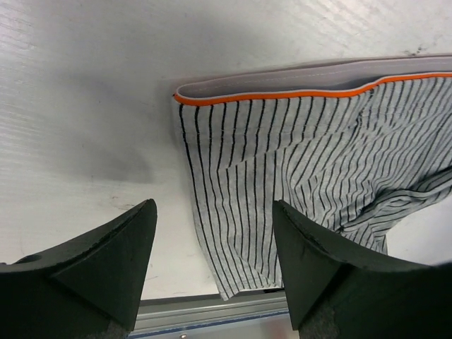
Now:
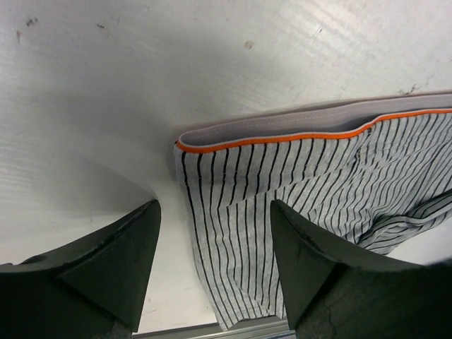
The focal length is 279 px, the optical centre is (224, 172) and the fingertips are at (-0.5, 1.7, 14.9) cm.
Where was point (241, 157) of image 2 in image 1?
[239, 112]
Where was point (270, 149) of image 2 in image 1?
[269, 105]
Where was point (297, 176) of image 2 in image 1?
[297, 137]
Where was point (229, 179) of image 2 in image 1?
[227, 137]
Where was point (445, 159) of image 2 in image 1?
out of view
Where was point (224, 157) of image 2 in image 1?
[222, 112]
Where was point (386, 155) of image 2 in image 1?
[389, 120]
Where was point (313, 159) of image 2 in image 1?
[312, 119]
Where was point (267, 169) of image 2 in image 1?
[266, 127]
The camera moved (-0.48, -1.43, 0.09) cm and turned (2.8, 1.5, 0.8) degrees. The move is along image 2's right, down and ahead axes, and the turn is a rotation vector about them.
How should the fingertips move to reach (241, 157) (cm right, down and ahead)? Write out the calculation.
Match in image 1: (239, 112)
Lens distortion: small
Corrected for the turn = (239, 112) rotated by (-2.8, -1.5, -0.8) degrees = (231, 126)
Disparity in y = 126 − 157 = -31 px
Pixels from centre = 126 − 172 = -46 px
Depth = (focal length × move down − pixels from centre × move ahead) / disparity = (279 × (-1.43) − (-46) × 0.09) / (-31) = (-398.97 − (-4.14)) / (-31) = -394.83 / (-31) = 12.7 cm
Right of the camera = (x − centre x) × depth / focal length = (241 − 224) × 12.7 / 279 = 0.8 cm
Down from the camera = (y − centre y) × depth / focal length = (157 − 172) × 12.7 / 279 = -0.7 cm
Offset = (right, down, depth) − fingertips = (0.8, -0.7, 12.7) − (-0.5, 1.7, 14.9) = (1.3, -2.4, -2.2) cm
Between the fingers? no
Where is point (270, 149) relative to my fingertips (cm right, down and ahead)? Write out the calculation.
Match in image 1: (269, 105)
Lens distortion: small
Corrected for the turn = (269, 105) rotated by (-2.8, -1.5, -0.8) degrees = (260, 119)
Disparity in y = 119 − 149 = -30 px
Pixels from centre = 119 − 172 = -53 px
Depth = (focal length × move down − pixels from centre × move ahead) / disparity = (279 × (-1.43) − (-53) × 0.09) / (-30) = (-398.97 − (-4.77)) / (-30) = -394.2 / (-30) = 13.1 cm
Right of the camera = (x − centre x) × depth / focal length = (270 − 224) × 13.1 / 279 = 2.2 cm
Down from the camera = (y − centre y) × depth / focal length = (149 − 172) × 13.1 / 279 = -1.1 cm
Offset = (right, down, depth) − fingertips = (2.2, -1.1, 13.1) − (-0.5, 1.7, 14.9) = (2.7, -2.8, -1.8) cm
Between the fingers? no
